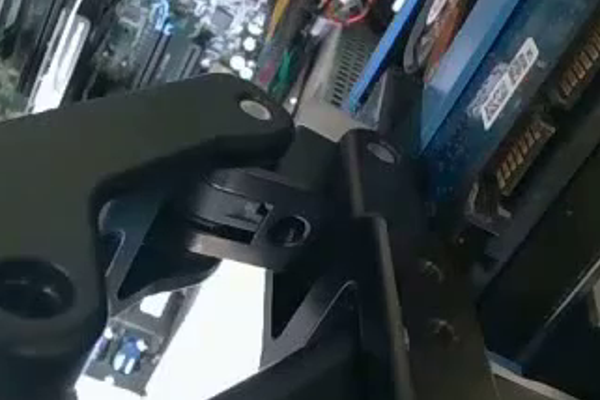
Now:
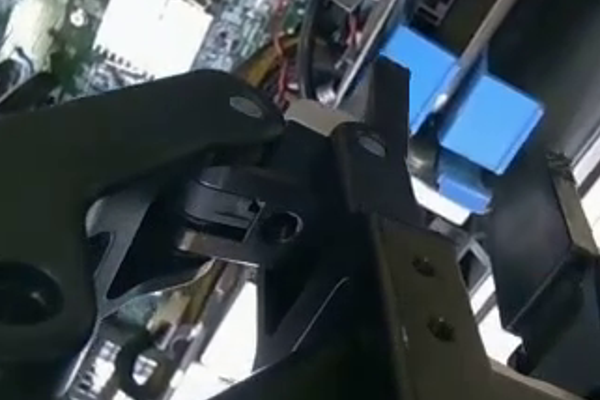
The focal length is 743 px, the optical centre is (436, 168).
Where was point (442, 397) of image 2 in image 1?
on the gripper
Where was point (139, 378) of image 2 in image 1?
hidden
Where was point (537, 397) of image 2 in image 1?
on the gripper
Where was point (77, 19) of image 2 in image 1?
out of view
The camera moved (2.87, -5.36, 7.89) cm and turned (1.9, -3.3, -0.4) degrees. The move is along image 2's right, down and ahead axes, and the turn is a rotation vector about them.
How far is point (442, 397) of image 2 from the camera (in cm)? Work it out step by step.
Same point in image 1: it moves with the camera, so can't triangulate
Estimated depth ≈ 7.4 cm
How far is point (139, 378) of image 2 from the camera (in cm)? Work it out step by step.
Same point in image 1: hidden, so can't triangulate
Estimated depth ≈ 40.0 cm
